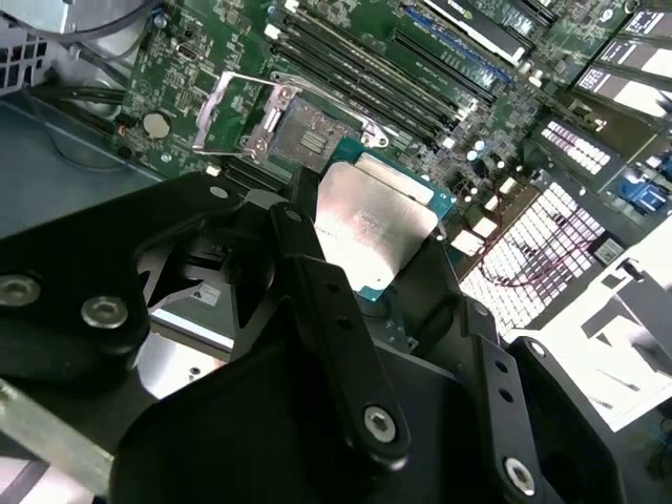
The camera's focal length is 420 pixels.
How far back from the lens is the surface at <65, 456>? [centimeters] No need to be exact.
~6 cm
Can you tell how far the surface at <517, 123> is from the camera? [centimeters] No need to be exact.
~32 cm
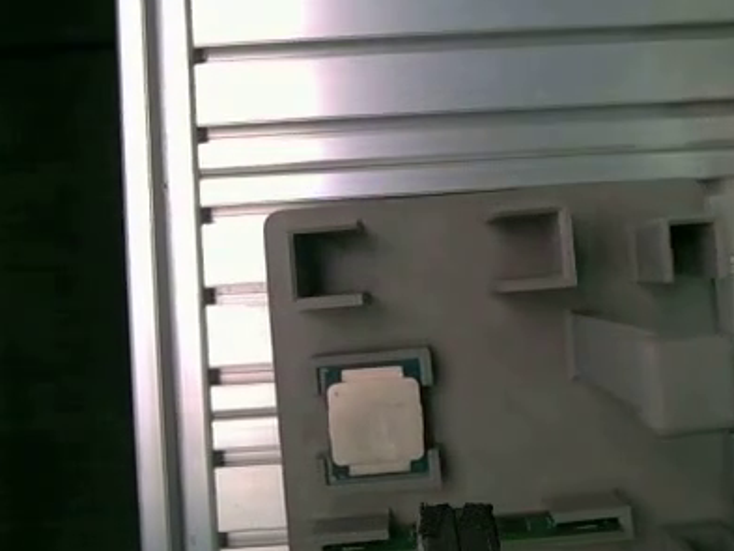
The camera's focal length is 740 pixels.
How far back from the lens is the surface at <310, 523>? [centimeters] No need to be exact.
~36 cm
Can you tell how far the surface at <157, 464> is from the camera? [centimeters] No need to be exact.
~37 cm
